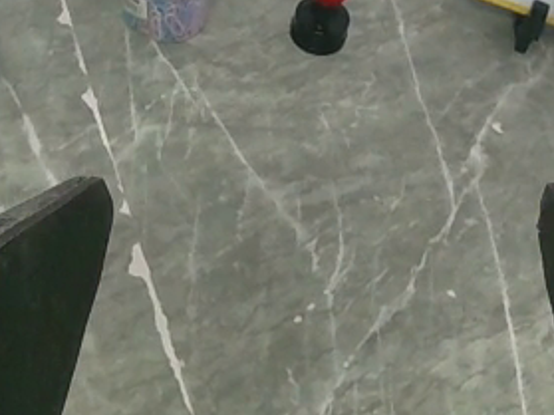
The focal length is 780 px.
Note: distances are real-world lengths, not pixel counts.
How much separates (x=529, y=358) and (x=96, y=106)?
301 mm

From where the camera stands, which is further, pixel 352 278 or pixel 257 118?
pixel 257 118

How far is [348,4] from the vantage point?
22.81 inches

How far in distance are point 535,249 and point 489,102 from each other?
120mm

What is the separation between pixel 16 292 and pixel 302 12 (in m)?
0.442

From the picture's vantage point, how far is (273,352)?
42.6 cm

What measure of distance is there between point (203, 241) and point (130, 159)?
0.070 metres

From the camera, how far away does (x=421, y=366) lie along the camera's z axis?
0.432 meters

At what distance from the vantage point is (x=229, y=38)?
543 mm

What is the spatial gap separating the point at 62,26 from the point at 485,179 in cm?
30.1

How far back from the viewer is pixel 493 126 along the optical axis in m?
0.535

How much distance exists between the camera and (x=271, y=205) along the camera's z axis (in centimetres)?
47.4

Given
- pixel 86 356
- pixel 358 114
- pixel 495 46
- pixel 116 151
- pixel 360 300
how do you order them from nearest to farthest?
pixel 86 356
pixel 360 300
pixel 116 151
pixel 358 114
pixel 495 46

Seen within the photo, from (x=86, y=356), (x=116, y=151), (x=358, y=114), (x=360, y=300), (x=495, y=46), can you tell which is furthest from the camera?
(x=495, y=46)

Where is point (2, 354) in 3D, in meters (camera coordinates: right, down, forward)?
(-0.038, 0.020, 0.115)

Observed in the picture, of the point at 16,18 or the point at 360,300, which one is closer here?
the point at 360,300

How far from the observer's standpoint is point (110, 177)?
1.535ft

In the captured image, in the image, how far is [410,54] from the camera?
562mm

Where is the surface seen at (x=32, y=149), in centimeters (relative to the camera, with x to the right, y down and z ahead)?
(-14.2, -3.5, 47.1)

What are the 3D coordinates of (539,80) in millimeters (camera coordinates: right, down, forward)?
(199, -96, 568)

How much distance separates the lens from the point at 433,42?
57.2cm

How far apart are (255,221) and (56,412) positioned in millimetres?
333

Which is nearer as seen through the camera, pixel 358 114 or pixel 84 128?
pixel 84 128
